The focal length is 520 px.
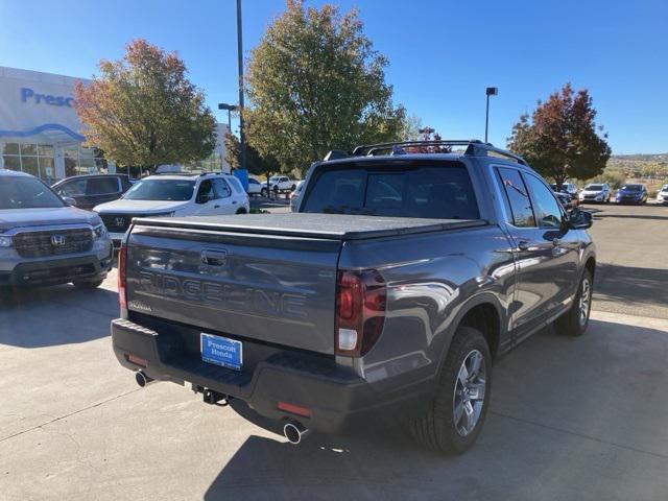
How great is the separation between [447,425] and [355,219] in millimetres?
1482

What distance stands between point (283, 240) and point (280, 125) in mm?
9198

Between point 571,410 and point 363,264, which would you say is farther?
point 571,410

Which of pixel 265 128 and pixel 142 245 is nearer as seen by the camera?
pixel 142 245

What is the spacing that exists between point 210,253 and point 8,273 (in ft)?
16.4

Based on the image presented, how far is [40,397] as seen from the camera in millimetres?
4168

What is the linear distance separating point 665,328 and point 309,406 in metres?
5.39

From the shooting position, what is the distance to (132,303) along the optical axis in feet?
11.4

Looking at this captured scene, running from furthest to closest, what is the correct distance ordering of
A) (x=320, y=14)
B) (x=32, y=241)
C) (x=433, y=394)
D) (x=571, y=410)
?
(x=320, y=14), (x=32, y=241), (x=571, y=410), (x=433, y=394)

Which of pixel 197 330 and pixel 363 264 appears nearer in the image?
pixel 363 264

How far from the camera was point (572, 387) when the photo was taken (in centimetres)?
440

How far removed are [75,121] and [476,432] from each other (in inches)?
1345

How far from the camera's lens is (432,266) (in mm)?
2836

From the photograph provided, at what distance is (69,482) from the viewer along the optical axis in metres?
3.02

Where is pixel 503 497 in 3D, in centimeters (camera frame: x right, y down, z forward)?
(93, 135, 288)

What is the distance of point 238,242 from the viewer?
9.29ft

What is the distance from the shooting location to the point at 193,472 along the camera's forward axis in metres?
3.13

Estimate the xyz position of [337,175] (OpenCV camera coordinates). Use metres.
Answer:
(0.03, -0.66, 4.66)

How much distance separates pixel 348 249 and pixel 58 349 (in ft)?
13.6

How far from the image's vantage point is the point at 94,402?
161 inches

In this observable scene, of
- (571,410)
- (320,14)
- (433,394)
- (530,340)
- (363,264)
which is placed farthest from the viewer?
(320,14)

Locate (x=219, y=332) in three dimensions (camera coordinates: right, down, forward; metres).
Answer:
(-0.65, 0.47, 2.98)

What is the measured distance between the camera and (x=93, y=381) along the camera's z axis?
176 inches
